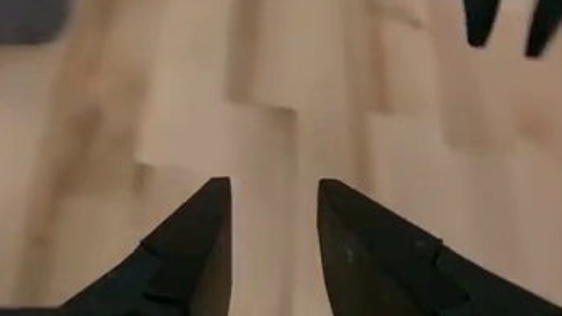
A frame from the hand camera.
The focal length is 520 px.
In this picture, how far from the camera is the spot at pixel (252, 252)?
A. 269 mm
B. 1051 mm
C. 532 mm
A.
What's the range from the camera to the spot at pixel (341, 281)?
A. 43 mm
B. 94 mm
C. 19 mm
B.
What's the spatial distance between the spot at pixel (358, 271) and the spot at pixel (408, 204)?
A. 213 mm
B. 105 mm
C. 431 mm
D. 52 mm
A.
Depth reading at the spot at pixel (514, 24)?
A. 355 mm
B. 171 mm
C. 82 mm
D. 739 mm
A.
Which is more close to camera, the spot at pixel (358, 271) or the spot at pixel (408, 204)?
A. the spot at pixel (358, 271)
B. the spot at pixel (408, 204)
A.
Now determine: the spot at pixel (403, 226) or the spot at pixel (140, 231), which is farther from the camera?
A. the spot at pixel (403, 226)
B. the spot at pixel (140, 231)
B.
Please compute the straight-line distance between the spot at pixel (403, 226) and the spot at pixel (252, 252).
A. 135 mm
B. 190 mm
B.
